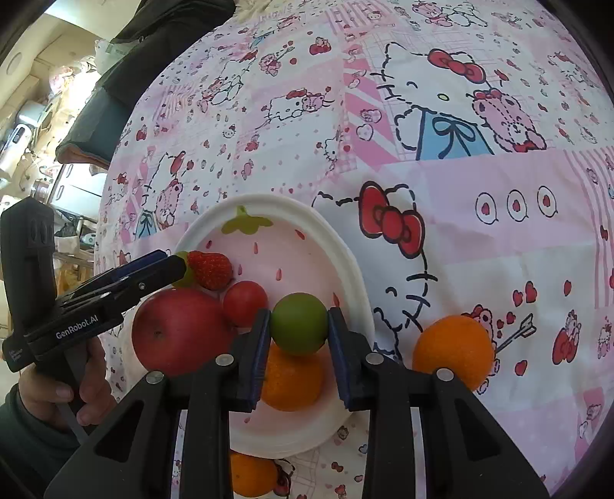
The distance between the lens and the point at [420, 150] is 11.7 centimetres.
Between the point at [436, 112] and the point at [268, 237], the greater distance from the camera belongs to the point at [268, 237].
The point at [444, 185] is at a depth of 10.9 centimetres.
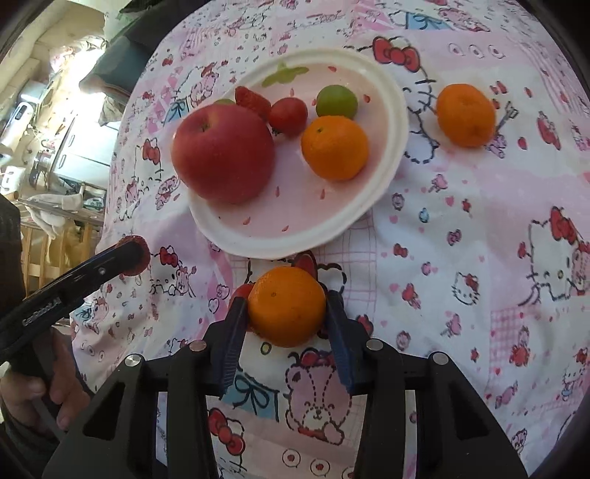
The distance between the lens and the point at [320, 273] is 14.2 centimetres.
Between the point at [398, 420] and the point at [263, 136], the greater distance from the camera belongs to the point at [263, 136].
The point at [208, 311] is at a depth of 18.6 centimetres.
